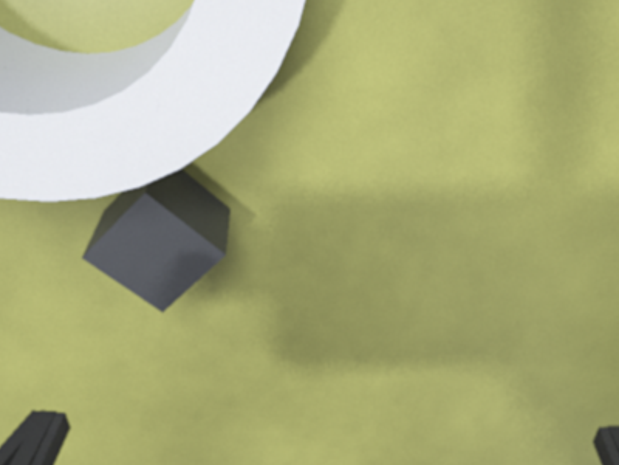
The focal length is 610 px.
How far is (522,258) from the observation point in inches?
8.25

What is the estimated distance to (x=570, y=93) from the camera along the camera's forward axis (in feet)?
0.593

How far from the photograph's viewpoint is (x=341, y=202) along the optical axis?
0.638ft

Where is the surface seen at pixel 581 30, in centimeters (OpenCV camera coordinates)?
(7.6, -5.6, 17.2)

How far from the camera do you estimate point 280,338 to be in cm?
22.1

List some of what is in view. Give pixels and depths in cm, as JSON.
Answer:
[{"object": "cube", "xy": [160, 237], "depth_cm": 16.6}]

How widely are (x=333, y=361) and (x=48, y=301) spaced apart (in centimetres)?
10.2

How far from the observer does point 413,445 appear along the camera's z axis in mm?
255

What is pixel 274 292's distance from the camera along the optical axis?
21.0 centimetres

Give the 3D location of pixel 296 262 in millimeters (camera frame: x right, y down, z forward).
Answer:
(-4, 10, 205)

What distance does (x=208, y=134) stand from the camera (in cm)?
13.0

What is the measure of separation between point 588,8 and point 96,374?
0.199 meters

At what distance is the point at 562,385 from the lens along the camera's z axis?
0.242 meters
